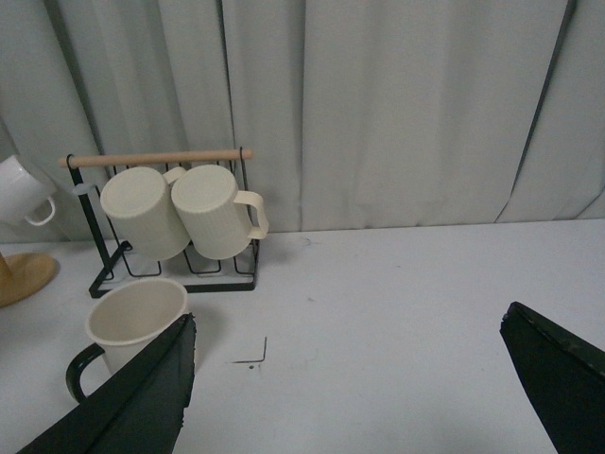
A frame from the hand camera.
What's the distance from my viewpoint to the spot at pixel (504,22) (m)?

0.462

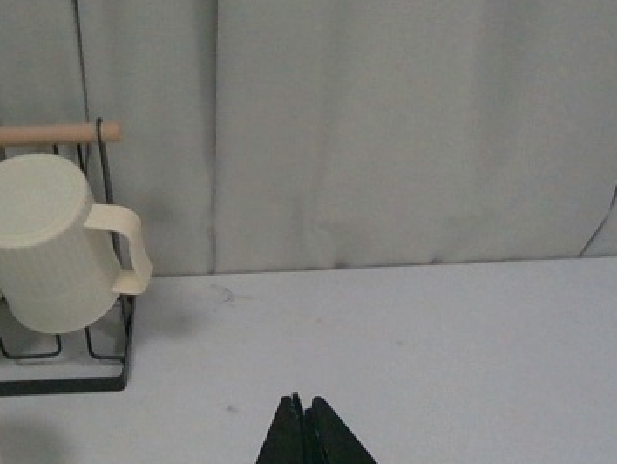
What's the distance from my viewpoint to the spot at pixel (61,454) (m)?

0.424

